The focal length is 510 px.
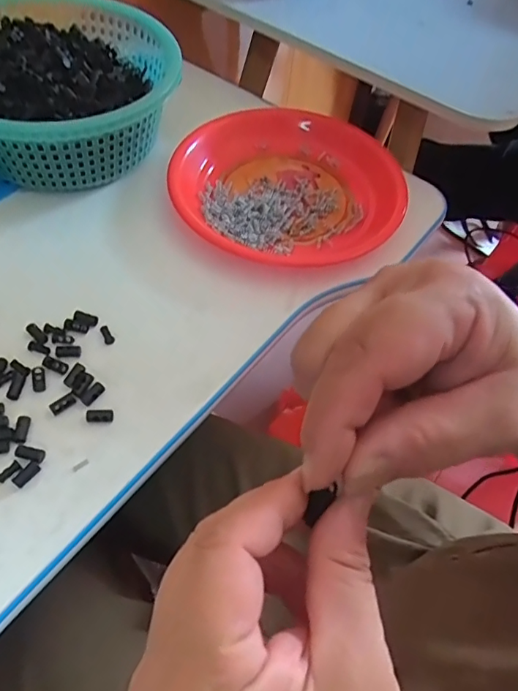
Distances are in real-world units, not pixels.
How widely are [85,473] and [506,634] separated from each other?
0.264 m

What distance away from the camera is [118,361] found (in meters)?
0.405

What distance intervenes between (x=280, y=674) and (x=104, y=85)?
1.755 ft

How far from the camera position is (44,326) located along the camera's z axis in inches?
16.35

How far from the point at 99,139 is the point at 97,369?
0.219 meters

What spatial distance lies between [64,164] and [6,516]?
314mm

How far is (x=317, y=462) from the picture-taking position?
15.6 cm

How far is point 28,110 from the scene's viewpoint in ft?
1.534

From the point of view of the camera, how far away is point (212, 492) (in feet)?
1.643

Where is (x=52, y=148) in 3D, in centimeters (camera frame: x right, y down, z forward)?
(-18.3, -17.4, 45.7)

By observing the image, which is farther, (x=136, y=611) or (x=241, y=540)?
(x=136, y=611)

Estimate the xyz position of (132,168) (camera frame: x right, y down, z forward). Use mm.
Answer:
(-132, -186, 540)

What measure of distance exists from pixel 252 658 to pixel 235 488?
1.232ft

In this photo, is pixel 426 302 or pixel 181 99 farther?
pixel 181 99

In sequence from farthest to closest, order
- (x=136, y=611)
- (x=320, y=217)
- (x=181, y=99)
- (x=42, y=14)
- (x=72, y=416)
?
1. (x=181, y=99)
2. (x=42, y=14)
3. (x=320, y=217)
4. (x=136, y=611)
5. (x=72, y=416)

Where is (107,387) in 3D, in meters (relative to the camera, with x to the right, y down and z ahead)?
(-0.114, 0.031, 0.387)

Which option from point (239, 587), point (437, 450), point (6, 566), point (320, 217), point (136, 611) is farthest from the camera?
point (320, 217)

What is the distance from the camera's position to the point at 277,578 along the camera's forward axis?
177 millimetres

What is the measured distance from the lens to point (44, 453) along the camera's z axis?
35.4cm

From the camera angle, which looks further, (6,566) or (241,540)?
(6,566)

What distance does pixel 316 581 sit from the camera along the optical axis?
0.153 m

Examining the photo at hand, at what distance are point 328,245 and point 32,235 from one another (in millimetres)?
281

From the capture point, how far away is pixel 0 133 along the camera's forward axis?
44.3 centimetres
